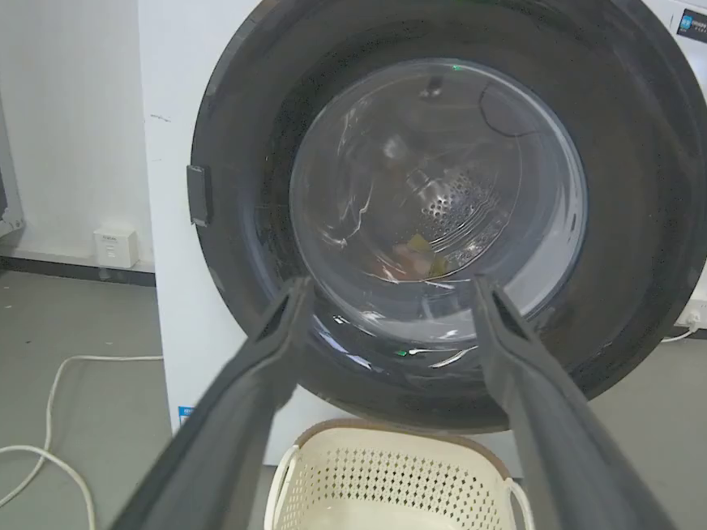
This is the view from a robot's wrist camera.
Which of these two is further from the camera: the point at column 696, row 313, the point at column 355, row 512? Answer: the point at column 696, row 313
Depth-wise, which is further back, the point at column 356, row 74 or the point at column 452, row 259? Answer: the point at column 452, row 259
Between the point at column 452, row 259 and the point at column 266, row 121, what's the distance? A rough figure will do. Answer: 0.28 metres
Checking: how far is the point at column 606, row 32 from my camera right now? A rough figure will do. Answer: 0.31 metres
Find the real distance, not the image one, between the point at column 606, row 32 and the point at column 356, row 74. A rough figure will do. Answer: 0.23 metres
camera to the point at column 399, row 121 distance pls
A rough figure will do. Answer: 0.44 metres
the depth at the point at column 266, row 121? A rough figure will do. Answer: 0.41 metres
